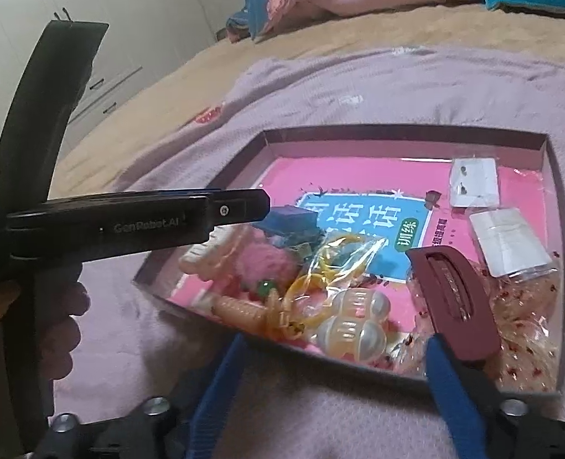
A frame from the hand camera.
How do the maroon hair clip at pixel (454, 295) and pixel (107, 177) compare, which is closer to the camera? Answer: the maroon hair clip at pixel (454, 295)
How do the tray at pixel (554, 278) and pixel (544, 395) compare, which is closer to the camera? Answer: pixel (544, 395)
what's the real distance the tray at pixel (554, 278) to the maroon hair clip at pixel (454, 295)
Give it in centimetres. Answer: about 6.3 cm
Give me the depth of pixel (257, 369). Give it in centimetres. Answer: about 21.0 cm
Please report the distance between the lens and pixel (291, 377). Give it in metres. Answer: about 0.196 m
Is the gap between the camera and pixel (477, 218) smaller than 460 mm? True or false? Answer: true
